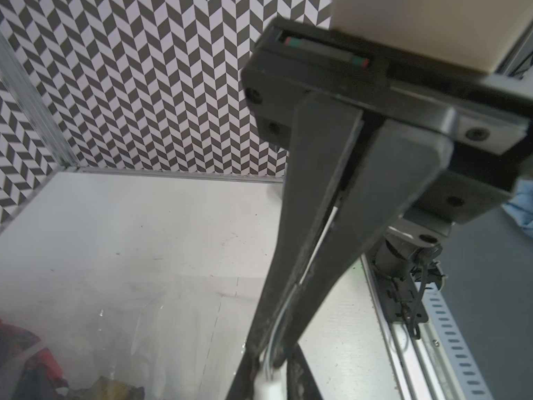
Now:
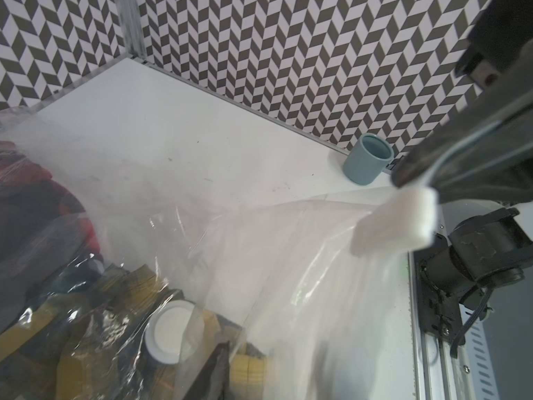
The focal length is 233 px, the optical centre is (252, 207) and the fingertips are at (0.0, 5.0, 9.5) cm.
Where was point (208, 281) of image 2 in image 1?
[162, 367]
